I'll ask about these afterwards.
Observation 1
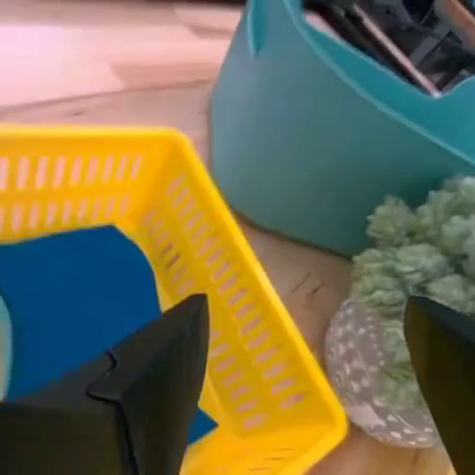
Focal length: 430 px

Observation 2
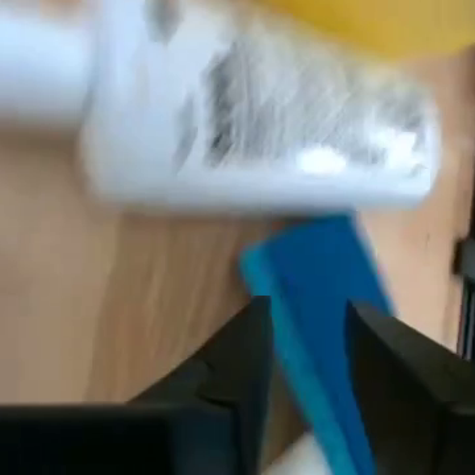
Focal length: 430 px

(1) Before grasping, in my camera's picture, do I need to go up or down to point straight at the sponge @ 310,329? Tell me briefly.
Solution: Down.
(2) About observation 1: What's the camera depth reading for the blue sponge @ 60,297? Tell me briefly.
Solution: Close to 178 millimetres.
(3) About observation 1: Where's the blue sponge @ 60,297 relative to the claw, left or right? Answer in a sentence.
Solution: It's left for the blue sponge @ 60,297.
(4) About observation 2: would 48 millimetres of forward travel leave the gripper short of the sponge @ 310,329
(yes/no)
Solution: No
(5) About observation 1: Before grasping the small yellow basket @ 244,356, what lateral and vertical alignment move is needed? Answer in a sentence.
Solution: The offset is 24 millimetres to the left and 59 millimetres down.
